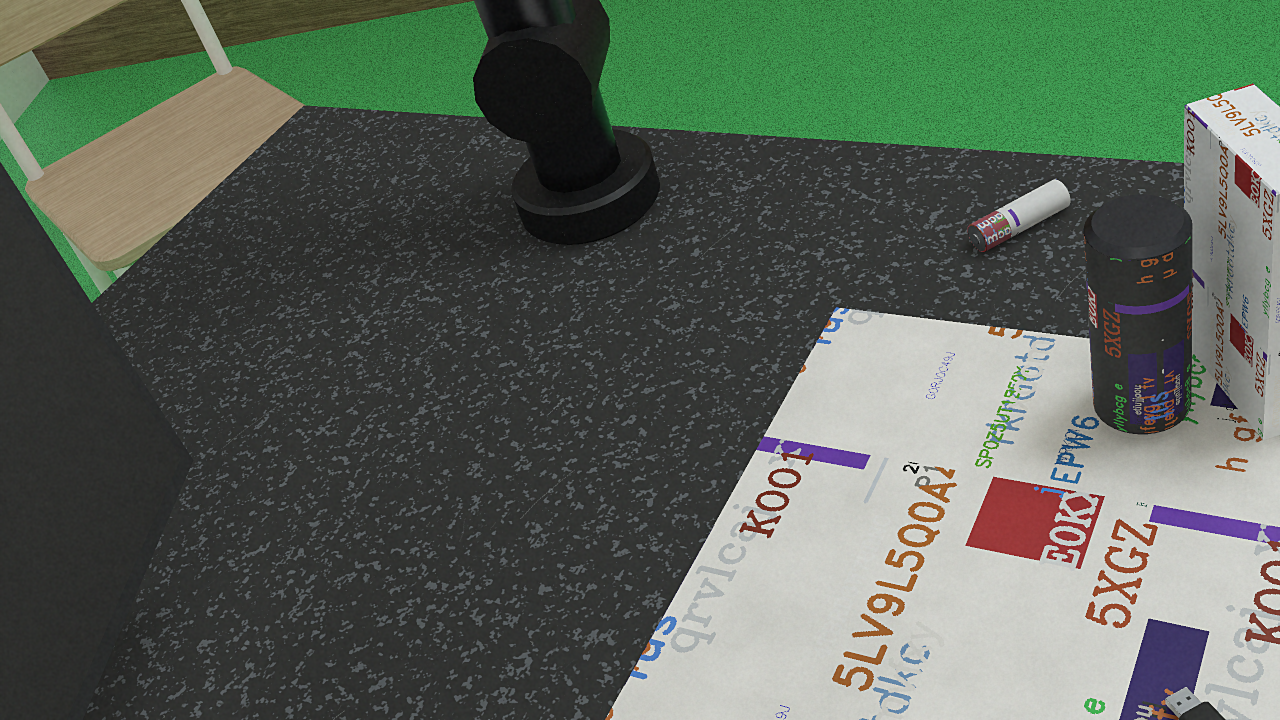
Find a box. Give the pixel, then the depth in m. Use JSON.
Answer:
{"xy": [1236, 247], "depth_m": 0.719}

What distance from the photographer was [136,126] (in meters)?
2.46

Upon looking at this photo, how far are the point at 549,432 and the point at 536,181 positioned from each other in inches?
9.96

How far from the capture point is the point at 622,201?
105.0cm

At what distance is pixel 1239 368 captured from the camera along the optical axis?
30.05 inches

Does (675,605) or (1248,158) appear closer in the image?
(1248,158)

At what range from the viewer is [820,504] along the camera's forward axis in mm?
808

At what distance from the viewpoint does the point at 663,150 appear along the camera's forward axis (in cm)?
113.9

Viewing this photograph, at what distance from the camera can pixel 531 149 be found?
105.3 cm

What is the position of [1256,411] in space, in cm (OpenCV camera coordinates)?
(33.5, 2.8, 75.9)

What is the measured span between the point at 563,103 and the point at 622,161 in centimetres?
9.7

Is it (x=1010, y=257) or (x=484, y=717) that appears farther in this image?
(x=1010, y=257)

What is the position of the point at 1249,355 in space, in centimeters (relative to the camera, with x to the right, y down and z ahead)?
(32.5, -0.2, 74.5)

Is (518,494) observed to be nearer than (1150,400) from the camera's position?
No

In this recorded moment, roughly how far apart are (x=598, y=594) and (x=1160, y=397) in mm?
331

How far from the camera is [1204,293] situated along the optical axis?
30.67 inches

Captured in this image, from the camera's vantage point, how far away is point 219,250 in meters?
1.20

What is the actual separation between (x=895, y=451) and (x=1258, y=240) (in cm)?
23.4
